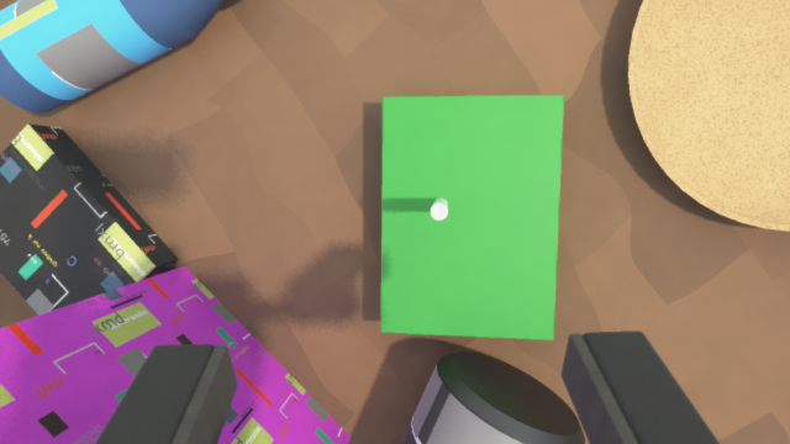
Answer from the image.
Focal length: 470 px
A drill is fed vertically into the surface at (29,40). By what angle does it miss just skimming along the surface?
Roughly 78°
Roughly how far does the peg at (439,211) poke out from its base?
Roughly 41 mm
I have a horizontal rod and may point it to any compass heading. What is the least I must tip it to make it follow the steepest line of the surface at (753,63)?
Roughly 0°
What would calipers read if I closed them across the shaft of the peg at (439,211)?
Roughly 6 mm
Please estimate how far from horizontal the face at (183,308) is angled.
Roughly 90°
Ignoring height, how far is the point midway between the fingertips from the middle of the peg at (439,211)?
Roughly 25 mm
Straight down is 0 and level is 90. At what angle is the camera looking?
Roughly 8°
